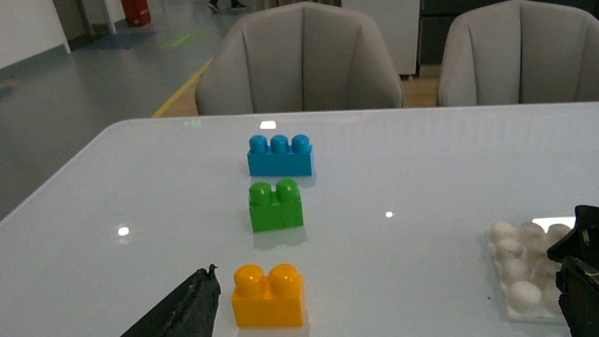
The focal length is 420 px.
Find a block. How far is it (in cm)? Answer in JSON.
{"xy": [266, 301], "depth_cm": 37.6}
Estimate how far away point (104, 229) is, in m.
0.55
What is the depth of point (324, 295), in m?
0.43
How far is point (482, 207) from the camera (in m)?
0.56
